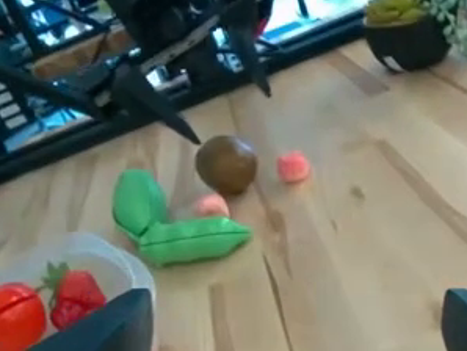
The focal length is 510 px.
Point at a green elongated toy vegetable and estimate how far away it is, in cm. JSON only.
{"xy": [206, 238], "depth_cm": 37.6}
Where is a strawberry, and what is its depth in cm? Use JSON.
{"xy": [76, 295], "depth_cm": 36.5}
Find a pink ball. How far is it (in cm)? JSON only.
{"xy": [292, 162], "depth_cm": 42.8}
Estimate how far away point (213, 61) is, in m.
0.69
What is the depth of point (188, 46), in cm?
41.9
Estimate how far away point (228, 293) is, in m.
0.34
